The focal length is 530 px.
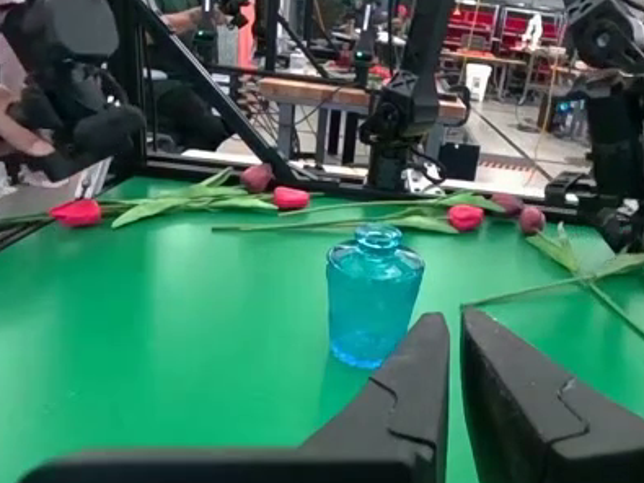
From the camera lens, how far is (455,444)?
1.041 feet

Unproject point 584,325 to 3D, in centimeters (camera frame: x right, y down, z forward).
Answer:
(24.5, 7.9, 46.2)

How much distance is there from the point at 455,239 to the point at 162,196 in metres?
0.37

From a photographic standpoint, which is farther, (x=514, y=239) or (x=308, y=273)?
(x=514, y=239)

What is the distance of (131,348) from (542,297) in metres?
0.38

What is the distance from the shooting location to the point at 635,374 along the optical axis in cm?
39.4

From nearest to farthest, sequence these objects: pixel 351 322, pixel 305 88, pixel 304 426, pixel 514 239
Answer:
1. pixel 304 426
2. pixel 351 322
3. pixel 514 239
4. pixel 305 88

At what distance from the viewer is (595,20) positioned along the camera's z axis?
1.658ft

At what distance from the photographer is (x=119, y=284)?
0.49m

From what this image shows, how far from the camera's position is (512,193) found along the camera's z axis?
2.659 ft

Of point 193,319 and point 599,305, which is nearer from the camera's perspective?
point 193,319

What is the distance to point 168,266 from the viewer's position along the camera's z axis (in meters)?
0.53

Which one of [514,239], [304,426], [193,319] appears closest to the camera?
[304,426]

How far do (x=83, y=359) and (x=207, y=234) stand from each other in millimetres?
247

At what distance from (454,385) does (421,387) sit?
1.062 feet

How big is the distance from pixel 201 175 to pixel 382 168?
0.26 meters

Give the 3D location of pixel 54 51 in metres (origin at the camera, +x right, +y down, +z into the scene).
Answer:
(-0.198, -0.142, 0.424)

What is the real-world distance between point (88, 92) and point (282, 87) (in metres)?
1.74

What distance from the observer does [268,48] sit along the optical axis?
2.21 metres

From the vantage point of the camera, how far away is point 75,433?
1.055ft

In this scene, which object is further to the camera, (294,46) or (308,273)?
(294,46)

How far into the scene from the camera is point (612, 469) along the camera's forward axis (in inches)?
1.83

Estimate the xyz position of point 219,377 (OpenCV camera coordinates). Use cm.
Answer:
(-6.9, 9.4, 37.3)
